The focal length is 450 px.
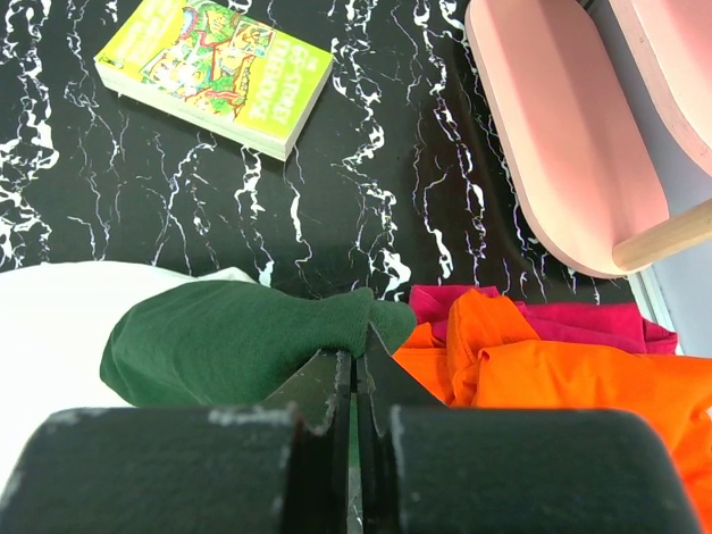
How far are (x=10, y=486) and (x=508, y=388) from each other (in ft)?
0.980

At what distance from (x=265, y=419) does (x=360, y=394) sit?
5.6 cm

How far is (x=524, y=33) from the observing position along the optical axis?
525mm

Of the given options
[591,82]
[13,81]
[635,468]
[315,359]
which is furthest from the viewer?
[591,82]

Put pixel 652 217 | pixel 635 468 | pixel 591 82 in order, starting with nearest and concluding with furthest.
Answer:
pixel 635 468, pixel 652 217, pixel 591 82

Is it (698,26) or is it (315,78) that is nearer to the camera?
(698,26)

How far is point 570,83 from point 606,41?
11.2cm

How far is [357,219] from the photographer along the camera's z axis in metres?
0.449

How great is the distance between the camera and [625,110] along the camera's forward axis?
52.6 centimetres

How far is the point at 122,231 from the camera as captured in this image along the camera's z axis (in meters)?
0.407

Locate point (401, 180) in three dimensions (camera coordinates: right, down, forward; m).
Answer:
(0.048, -0.092, 0.472)

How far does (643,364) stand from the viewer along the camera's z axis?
0.312 meters

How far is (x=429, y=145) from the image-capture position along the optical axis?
0.491 metres

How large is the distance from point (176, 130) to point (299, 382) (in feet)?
1.393

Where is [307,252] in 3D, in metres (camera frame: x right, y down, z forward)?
(-0.047, -0.014, 0.430)

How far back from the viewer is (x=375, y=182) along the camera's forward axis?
46.6 cm

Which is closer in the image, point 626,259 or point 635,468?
point 635,468

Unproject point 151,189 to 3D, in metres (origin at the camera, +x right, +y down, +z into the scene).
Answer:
(-0.195, -0.074, 0.424)

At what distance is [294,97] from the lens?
17.59 inches

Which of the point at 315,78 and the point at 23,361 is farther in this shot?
the point at 315,78

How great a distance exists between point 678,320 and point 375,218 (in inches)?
15.13

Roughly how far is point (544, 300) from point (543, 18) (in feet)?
1.143

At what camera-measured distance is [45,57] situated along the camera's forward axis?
0.447 metres
